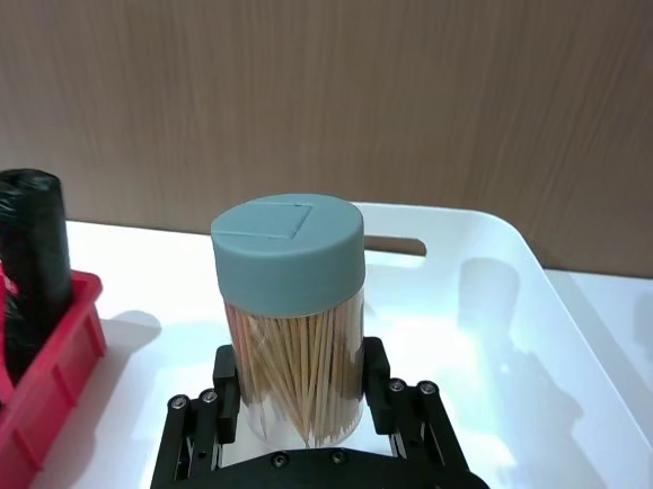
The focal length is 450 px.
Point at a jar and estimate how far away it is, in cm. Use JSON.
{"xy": [288, 249], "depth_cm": 11.2}
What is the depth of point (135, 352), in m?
0.376
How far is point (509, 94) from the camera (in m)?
0.380
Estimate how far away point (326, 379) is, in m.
0.130
